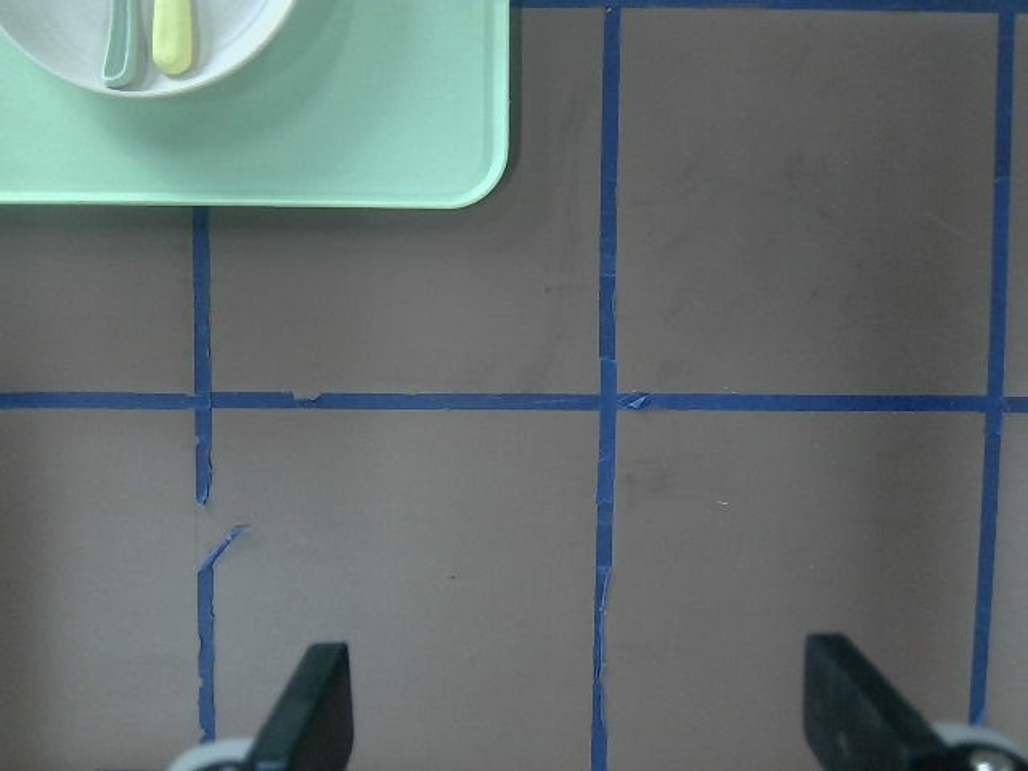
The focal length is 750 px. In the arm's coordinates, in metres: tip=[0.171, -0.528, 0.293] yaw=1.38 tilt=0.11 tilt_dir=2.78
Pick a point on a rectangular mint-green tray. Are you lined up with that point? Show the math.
Rectangular mint-green tray: pixel (373, 105)
Going straight down, the gripper lands at: (534, 485)
Gap right in the picture ≈ -0.088 m
Gap up in the picture ≈ 0.225 m
Picture right, in the arm's axes = (cos(yaw), sin(yaw)) = (cos(1.38), sin(1.38)) = (0.190, 0.982)
Picture up, in the arm's axes = (-sin(yaw), cos(yaw)) = (-0.982, 0.190)
Move = gap right × picture right + gap up × picture up = -0.088 × (0.190, 0.982) + 0.225 × (-0.982, 0.190) = (-0.238, -0.044) m
New position = tip + move = (0.171, -0.528) + (-0.238, -0.044) = (-0.067, -0.572) m
Length of the move = √((-0.238)² + (-0.044)²) = 0.242 m
Lined up (within 0.02 m)? 0.242 ≥ 0.02, so no
